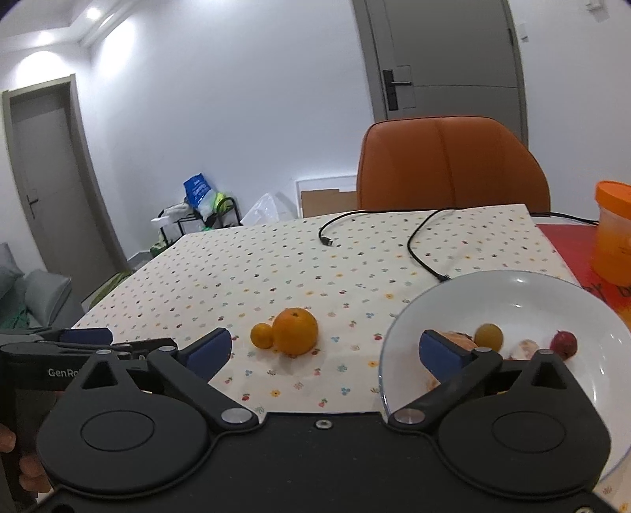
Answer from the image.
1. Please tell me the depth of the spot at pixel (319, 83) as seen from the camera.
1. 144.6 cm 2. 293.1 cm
1
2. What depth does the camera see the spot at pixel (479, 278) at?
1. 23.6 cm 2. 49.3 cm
1
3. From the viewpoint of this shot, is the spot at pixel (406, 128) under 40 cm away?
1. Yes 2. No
2
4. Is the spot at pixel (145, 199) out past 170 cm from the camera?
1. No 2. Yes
2
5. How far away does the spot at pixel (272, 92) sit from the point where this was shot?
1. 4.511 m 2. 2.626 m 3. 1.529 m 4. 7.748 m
3
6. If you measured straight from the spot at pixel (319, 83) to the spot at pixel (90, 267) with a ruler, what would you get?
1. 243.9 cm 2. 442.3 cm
1
